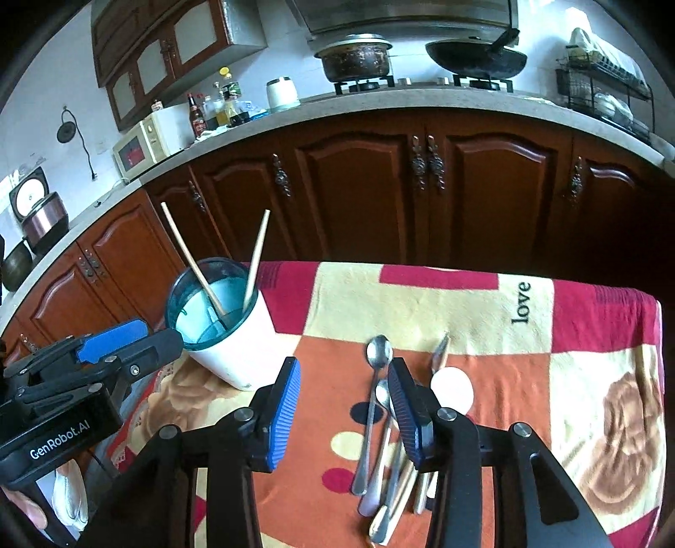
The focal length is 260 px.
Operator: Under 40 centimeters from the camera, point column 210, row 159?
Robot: No.
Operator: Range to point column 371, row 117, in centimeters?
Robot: Roughly 51.7 centimeters.
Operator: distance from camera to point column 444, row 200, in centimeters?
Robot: Roughly 61.7 centimeters.
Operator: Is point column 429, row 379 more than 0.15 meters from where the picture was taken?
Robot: Yes.
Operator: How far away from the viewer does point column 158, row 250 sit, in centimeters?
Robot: Roughly 104.1 centimeters.
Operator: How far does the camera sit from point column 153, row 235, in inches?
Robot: Roughly 39.2 inches.
